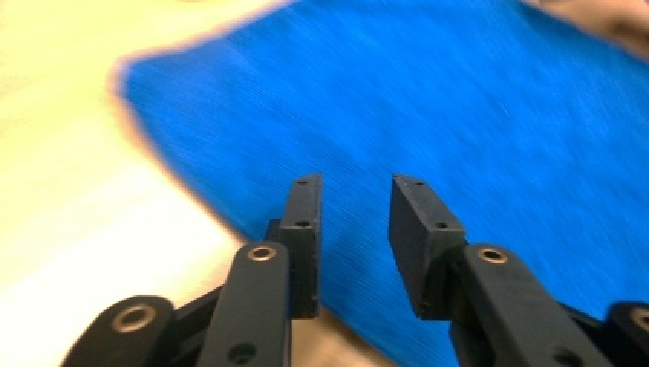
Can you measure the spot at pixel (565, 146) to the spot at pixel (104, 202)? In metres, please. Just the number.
0.26
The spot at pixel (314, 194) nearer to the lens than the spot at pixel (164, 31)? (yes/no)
yes
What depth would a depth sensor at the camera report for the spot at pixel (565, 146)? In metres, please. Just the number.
0.21
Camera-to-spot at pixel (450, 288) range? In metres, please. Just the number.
0.08
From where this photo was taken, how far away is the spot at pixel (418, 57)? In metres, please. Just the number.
0.22
